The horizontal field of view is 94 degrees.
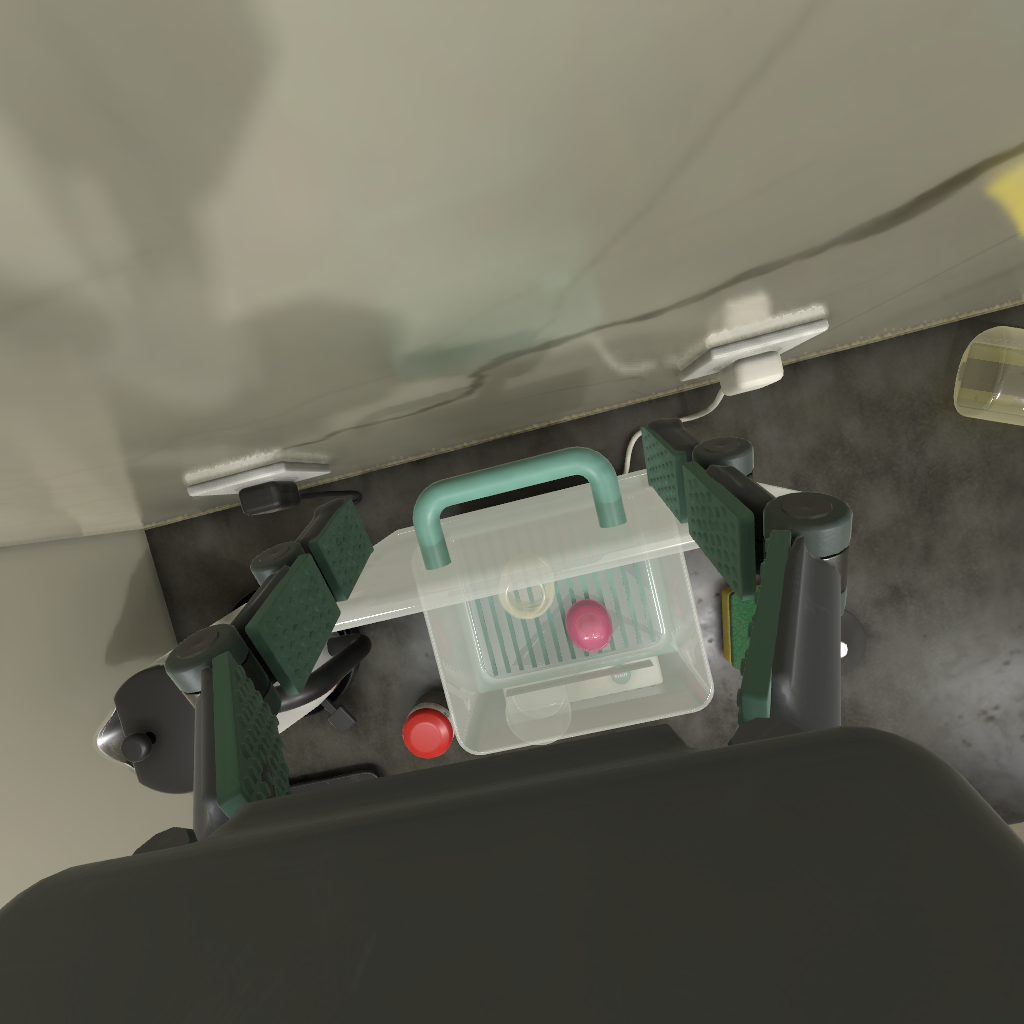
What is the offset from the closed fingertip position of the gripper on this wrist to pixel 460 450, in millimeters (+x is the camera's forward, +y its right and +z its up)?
(434, -61, 75)

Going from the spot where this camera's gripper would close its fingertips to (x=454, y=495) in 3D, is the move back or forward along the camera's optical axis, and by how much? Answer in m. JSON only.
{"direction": "forward", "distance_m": 0.034}

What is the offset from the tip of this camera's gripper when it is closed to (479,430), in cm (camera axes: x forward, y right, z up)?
(31.9, -2.9, 8.1)

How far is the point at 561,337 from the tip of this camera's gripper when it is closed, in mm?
101

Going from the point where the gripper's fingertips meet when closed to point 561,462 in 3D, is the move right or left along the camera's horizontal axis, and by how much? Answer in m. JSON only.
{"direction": "right", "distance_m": 0.025}

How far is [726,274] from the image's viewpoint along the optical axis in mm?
194

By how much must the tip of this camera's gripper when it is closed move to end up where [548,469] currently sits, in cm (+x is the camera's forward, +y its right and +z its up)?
(3.0, 2.0, 1.5)

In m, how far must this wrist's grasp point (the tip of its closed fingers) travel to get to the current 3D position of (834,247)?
0.17

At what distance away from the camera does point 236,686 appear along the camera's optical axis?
0.10 m

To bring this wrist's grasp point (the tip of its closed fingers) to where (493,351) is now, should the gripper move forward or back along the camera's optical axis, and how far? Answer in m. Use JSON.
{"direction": "forward", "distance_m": 0.051}

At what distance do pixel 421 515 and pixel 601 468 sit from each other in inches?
3.12

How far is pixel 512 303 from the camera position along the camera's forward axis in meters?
0.17

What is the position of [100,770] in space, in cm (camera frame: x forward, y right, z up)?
(51.3, -44.2, -27.8)

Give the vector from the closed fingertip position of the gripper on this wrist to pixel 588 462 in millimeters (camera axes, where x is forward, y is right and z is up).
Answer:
(29, 36, 18)

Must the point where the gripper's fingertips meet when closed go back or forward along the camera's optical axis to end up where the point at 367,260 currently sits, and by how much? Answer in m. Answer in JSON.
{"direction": "back", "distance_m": 0.053}

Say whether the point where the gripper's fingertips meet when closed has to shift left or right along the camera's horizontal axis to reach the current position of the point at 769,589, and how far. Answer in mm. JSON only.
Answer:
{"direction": "right", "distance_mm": 49}

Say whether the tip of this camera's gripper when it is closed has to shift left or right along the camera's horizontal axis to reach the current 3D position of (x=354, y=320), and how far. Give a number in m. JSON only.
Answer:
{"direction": "left", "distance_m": 0.045}

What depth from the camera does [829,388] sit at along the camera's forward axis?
56.9 cm
